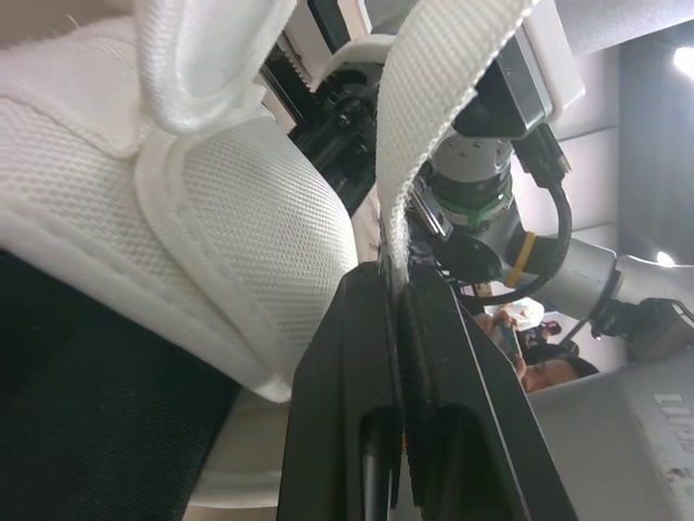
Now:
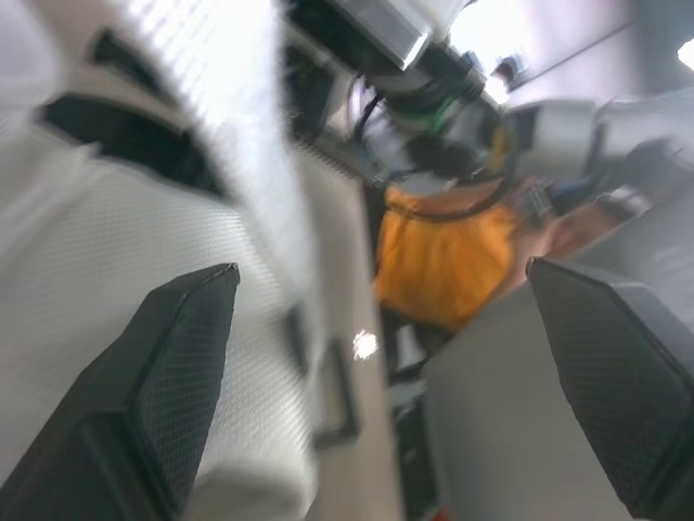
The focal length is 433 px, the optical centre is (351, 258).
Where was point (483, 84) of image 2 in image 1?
[563, 175]
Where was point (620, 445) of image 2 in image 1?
on the gripper
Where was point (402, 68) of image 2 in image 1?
[523, 127]
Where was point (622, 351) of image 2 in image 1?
on the gripper
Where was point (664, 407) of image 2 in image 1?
on the gripper
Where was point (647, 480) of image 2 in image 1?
on the gripper
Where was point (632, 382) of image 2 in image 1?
on the gripper
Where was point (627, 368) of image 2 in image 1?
on the gripper
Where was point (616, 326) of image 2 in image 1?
on the gripper
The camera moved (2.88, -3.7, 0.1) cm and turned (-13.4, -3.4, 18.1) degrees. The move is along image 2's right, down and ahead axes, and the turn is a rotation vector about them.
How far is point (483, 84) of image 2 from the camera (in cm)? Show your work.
Match in image 1: (563, 175)
Lens distortion: small
With the camera's turn undone = (563, 175) rotated by (13.4, 3.4, -18.1) degrees = (560, -17)
Disparity in y = -17 - 84 = -101 px
Pixels from centre = -17 - 258 = -275 px
Depth = (focal length * move down - pixels from centre * move ahead) / disparity = (433 * (-3.7) - (-275) * 0.1) / (-101) = (-1602.1 - (-27.5)) / (-101) = -1574.6 / (-101) = 15.6 cm
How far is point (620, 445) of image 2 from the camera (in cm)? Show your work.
Match in image 1: it moves with the camera, so can't triangulate
Depth ≈ 7.0 cm
